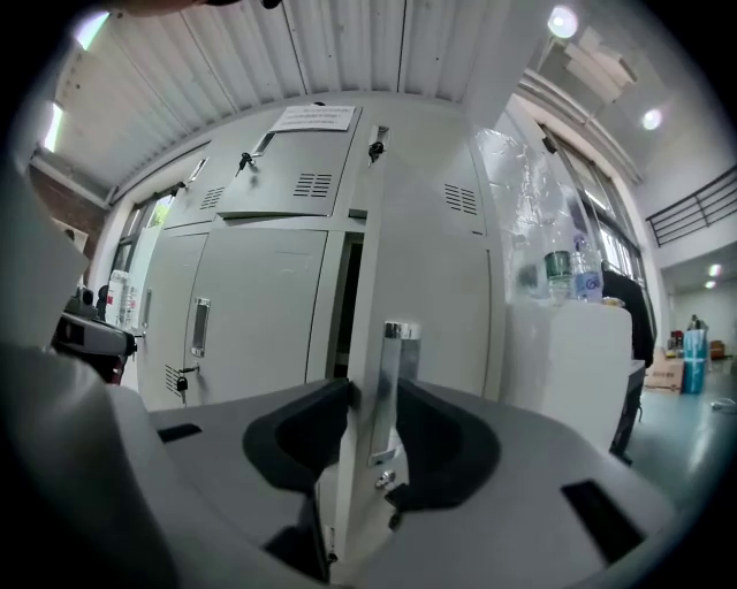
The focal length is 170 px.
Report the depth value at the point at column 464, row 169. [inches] Around 12.2in.
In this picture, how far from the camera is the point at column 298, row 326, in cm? 25.6cm from the camera.
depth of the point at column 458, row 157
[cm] Depth: 31.7cm.
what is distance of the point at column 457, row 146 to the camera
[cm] 32.4cm.
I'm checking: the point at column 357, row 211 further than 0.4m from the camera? Nope
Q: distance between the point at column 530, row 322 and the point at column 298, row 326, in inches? They're about 15.3in apart.
